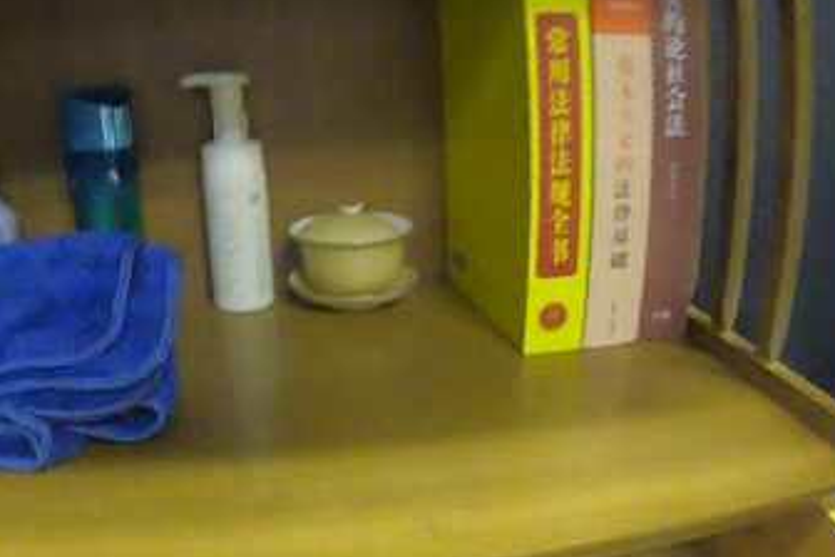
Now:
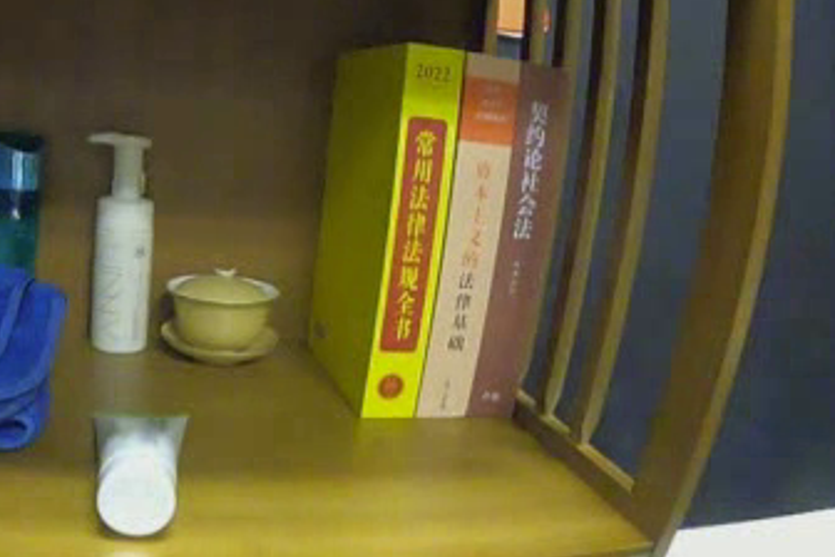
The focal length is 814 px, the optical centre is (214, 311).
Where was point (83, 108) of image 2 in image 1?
[167, 52]
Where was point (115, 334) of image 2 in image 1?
[240, 292]
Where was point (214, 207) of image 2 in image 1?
[327, 142]
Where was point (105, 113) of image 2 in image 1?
[192, 54]
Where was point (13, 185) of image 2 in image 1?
[105, 145]
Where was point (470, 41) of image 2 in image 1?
out of view
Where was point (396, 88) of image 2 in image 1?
out of view
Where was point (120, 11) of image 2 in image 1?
out of view
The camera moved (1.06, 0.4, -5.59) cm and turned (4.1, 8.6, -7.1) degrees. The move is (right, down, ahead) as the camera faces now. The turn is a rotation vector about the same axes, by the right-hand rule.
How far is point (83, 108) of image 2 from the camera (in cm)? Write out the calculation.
Same point in image 1: (167, 52)
Lens distortion: too large to triangulate
Depth by eye ≈ 62.0 cm
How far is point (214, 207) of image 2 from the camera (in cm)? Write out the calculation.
Same point in image 1: (327, 142)
Lens distortion: too large to triangulate
Depth by eye ≈ 65.8 cm
